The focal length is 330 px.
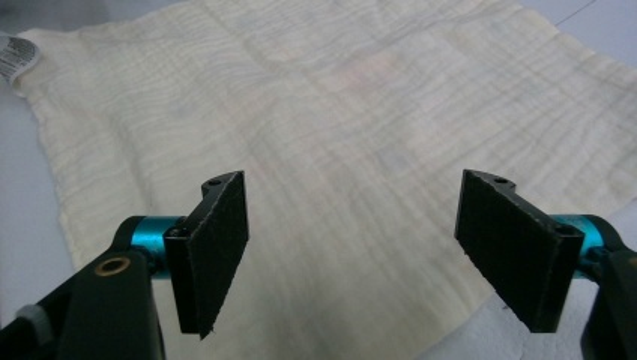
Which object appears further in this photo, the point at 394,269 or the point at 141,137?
the point at 141,137

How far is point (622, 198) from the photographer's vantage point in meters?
0.137

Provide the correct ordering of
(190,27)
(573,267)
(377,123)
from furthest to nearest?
(190,27)
(377,123)
(573,267)

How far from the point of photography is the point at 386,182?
0.151 meters

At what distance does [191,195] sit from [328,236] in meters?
0.069

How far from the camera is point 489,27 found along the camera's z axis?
0.209 m

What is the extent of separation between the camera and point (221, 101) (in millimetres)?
192

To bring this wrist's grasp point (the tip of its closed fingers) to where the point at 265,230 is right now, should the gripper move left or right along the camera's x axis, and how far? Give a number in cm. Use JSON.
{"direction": "left", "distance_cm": 3.2}

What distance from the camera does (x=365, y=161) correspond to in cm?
15.9

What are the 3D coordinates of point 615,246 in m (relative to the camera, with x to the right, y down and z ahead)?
(0.063, 0.014, 0.068)

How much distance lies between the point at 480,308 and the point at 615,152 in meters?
0.103

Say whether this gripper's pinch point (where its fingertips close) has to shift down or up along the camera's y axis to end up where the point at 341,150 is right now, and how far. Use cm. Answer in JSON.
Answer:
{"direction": "up", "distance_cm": 2.1}

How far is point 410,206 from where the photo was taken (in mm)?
143

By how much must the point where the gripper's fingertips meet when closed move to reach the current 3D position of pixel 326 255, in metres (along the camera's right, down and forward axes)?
(-0.005, 0.025, 0.022)

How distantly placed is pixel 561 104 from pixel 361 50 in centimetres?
11.4

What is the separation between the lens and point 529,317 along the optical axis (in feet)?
0.232

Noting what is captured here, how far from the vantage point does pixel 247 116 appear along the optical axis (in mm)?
183

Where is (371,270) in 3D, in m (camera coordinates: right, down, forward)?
(0.021, 0.036, 0.129)

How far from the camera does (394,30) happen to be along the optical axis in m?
0.215

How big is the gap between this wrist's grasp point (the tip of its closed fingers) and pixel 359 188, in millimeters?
39

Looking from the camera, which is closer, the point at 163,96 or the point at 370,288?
the point at 370,288

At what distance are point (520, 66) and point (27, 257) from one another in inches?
10.64

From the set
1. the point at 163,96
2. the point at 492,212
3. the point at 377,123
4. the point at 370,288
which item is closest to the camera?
the point at 492,212

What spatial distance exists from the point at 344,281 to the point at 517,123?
0.119 meters

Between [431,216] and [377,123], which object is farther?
[377,123]

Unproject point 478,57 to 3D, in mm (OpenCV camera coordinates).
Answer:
(96, -73, 193)

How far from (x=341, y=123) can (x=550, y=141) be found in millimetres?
101
